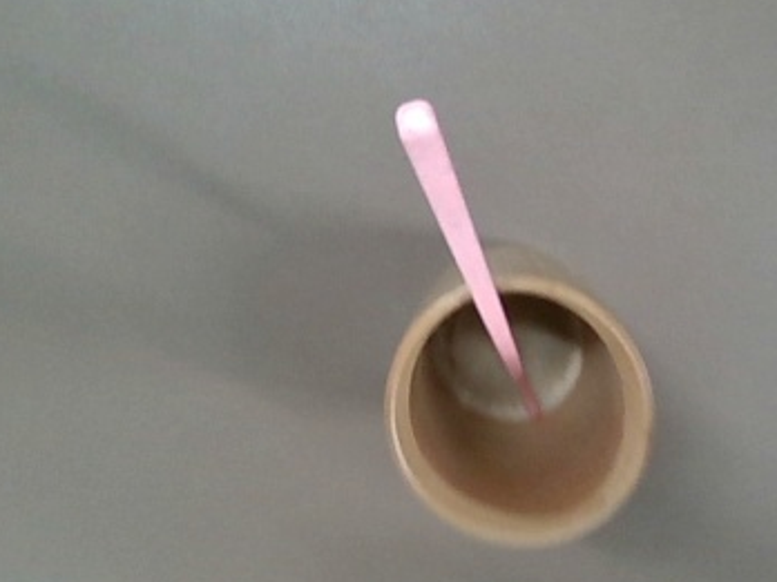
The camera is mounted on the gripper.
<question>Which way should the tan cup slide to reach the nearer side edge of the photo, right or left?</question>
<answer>Right.</answer>
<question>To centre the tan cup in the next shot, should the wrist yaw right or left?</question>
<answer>Right.</answer>
